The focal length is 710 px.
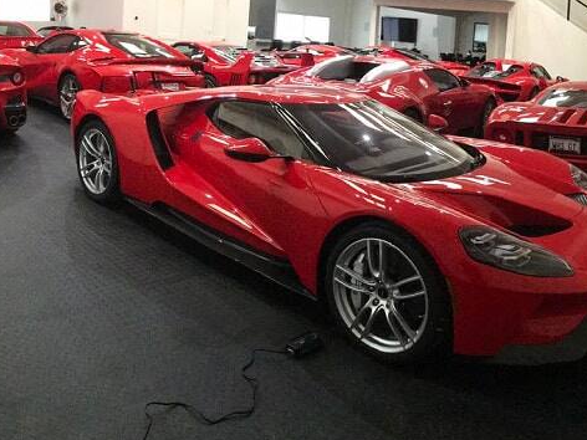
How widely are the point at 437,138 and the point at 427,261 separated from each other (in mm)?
1482

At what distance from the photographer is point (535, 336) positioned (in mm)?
2909

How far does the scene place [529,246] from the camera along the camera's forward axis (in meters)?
3.00

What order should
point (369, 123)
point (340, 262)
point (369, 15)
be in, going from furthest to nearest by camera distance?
point (369, 15) > point (369, 123) > point (340, 262)

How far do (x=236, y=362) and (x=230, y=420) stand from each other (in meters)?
0.47

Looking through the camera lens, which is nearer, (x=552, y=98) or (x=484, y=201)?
(x=484, y=201)

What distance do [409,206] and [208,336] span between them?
1.15 metres

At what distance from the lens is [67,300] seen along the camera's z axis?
3734 millimetres

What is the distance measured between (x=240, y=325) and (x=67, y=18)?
1990 centimetres

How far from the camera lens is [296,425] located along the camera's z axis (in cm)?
277

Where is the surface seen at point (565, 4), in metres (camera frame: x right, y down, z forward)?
(8.11, -6.46, 21.41)

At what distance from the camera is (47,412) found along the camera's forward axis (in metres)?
2.75

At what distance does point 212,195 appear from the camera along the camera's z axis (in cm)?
410

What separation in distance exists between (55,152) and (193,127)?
3351 mm

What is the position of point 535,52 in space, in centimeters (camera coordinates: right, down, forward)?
(682, -473, 2026)

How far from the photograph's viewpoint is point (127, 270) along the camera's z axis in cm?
417

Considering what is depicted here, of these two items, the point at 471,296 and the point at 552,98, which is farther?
the point at 552,98

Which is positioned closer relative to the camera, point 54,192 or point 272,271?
point 272,271

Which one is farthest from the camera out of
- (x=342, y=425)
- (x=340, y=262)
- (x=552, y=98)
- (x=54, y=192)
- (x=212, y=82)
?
(x=212, y=82)

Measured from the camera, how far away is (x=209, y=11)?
791 inches

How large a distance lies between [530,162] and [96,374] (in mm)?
2766

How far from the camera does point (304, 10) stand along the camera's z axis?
2983 centimetres

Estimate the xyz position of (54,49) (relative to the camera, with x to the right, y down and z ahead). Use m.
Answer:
(-3.18, -2.27, 9.28)
